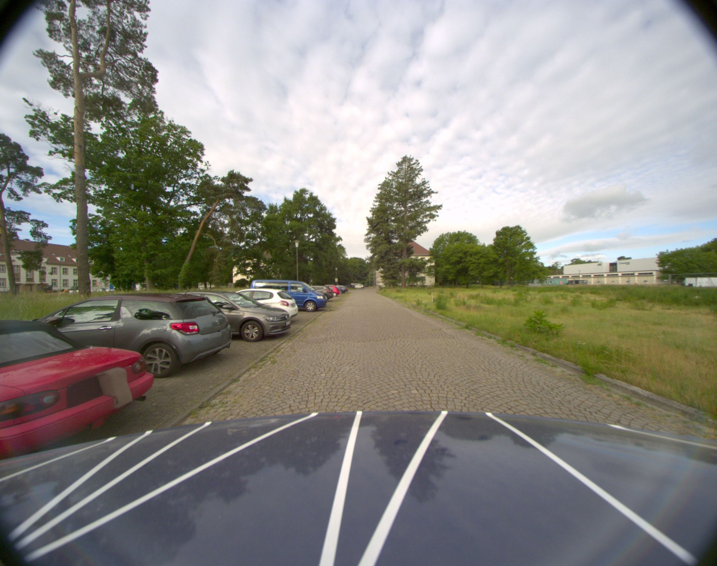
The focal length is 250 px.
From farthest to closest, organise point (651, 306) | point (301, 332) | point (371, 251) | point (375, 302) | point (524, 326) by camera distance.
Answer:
point (371, 251), point (375, 302), point (651, 306), point (301, 332), point (524, 326)

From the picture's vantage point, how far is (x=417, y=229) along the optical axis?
5231cm

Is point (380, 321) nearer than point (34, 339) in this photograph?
No

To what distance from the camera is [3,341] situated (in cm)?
269

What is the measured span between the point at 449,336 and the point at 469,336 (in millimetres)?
702

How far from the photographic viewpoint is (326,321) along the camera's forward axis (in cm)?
1214

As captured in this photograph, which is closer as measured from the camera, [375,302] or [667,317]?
[667,317]

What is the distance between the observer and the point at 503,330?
309 inches

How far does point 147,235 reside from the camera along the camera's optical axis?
34.0 meters

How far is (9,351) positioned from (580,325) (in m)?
12.5

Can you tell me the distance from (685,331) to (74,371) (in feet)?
45.5

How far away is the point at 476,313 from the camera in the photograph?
38.4 ft

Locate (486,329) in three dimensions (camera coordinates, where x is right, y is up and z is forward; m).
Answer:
(4.08, -1.39, 8.09)

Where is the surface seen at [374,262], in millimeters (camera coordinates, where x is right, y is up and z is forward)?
(3497, 5577, 60700)

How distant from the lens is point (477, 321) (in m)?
9.46

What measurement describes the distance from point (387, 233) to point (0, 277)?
338 feet

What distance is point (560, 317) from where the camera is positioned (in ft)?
35.0

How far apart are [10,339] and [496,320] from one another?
10.6 metres

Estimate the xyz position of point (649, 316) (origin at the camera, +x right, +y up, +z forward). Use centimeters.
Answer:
(1214, -126, 1054)

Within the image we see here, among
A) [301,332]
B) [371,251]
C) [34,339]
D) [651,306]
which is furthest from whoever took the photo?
[371,251]

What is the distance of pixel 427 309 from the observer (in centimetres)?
1476

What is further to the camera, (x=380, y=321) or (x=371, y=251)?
(x=371, y=251)

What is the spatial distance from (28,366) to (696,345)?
12061 millimetres
